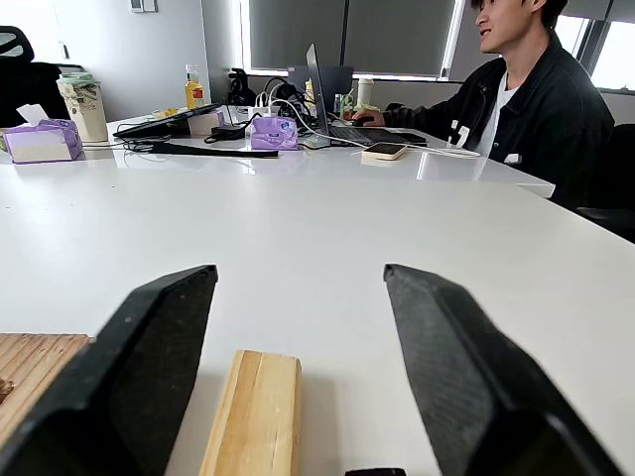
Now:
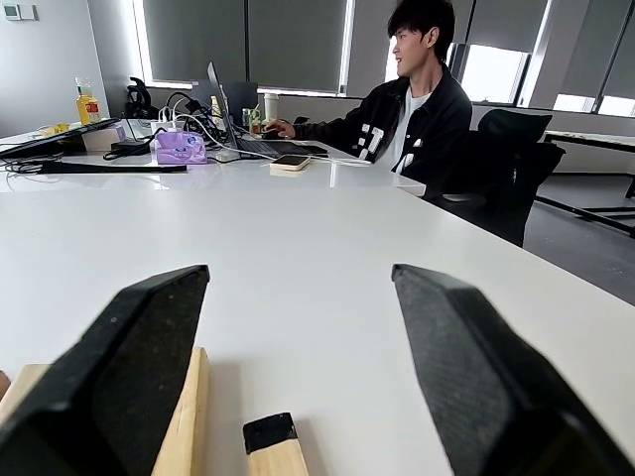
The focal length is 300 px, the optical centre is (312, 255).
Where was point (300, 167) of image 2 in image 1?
[395, 156]
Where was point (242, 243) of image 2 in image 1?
[330, 237]
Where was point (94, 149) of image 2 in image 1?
[197, 132]
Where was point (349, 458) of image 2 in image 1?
out of view
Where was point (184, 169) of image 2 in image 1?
[275, 154]
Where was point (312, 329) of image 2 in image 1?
hidden
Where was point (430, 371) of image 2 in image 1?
on the gripper
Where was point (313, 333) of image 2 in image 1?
hidden
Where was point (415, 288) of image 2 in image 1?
on the gripper
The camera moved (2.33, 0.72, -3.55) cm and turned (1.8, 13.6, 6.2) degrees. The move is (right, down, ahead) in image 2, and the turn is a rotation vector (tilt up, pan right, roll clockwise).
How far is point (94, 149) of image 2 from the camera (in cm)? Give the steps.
Match in image 1: (197, 132)
Lens distortion: small
With the camera's turn undone = (197, 132) rotated by (-1.8, -13.6, -6.2) degrees = (93, 146)
Disparity in y = 146 - 149 = -3 px, too small to triangulate
Depth by eye ~ 81.0 cm
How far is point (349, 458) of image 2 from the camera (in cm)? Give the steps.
Match in image 1: out of view, so can't triangulate
Depth by eye ~ 14.5 cm
